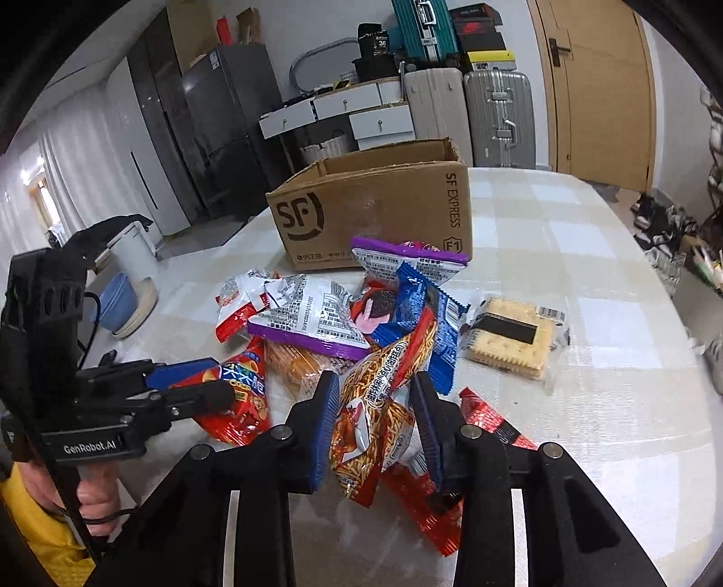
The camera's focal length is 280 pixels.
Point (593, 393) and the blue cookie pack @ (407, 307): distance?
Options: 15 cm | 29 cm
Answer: 15 cm
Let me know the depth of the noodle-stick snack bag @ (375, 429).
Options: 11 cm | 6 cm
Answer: 11 cm
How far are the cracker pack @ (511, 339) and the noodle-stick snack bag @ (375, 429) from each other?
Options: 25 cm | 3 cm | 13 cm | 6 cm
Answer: 13 cm
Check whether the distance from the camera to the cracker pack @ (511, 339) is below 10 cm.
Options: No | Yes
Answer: No
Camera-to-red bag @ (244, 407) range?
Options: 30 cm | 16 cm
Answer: 16 cm
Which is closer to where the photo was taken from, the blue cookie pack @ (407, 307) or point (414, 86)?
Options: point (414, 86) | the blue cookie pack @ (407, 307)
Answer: the blue cookie pack @ (407, 307)
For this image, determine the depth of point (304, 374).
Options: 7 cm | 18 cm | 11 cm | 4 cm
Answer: 18 cm
